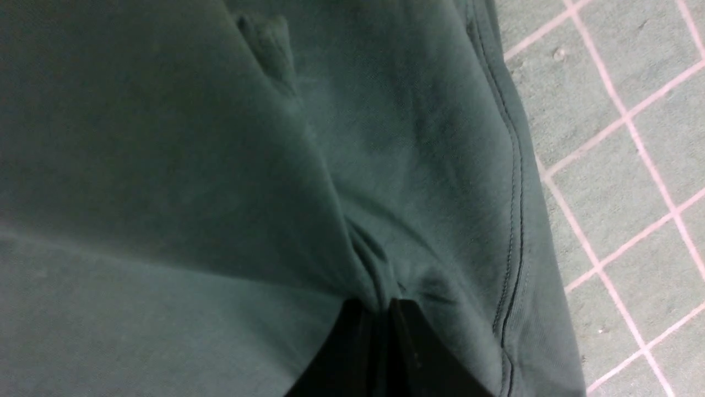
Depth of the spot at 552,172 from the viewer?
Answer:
Maybe 7.7in.
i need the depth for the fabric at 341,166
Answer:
Estimated at 7.1in.
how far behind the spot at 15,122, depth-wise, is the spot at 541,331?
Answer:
1.9in more distance.
